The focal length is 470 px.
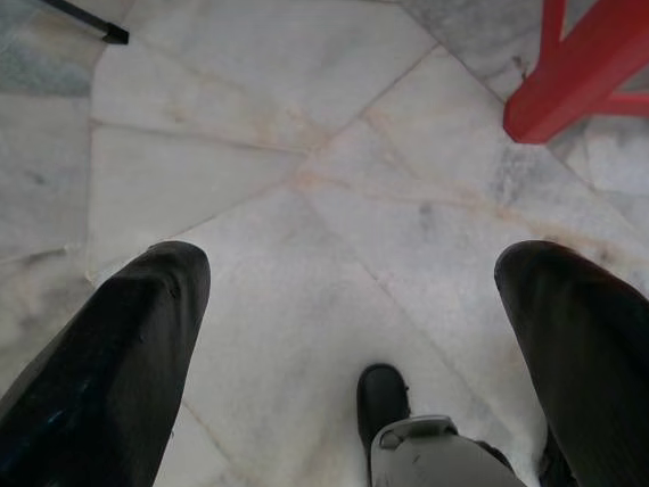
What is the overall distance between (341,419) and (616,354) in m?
0.612

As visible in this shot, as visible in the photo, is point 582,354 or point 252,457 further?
point 252,457

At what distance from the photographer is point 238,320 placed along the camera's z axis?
66.0cm

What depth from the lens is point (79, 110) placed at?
2.354ft

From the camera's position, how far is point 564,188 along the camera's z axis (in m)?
0.654

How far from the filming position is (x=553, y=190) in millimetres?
655

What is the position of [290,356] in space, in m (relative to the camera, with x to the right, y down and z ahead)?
(-0.047, 0.158, 0.648)

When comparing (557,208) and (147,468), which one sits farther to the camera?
(557,208)

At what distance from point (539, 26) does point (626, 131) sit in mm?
200

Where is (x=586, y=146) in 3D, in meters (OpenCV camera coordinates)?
(0.378, -0.140, 0.660)

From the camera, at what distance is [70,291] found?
68.9 cm

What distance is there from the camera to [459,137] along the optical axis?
26.35 inches

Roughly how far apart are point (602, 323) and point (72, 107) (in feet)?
2.678

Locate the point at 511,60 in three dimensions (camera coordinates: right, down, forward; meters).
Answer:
(0.278, -0.271, 0.677)

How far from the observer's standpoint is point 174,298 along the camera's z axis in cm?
8.0

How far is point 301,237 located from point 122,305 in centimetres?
59.8

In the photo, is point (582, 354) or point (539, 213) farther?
point (539, 213)

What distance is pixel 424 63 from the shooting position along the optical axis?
0.685m

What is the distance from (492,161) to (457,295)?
201 millimetres

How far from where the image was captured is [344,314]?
2.131ft

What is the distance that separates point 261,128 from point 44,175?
1.136 ft
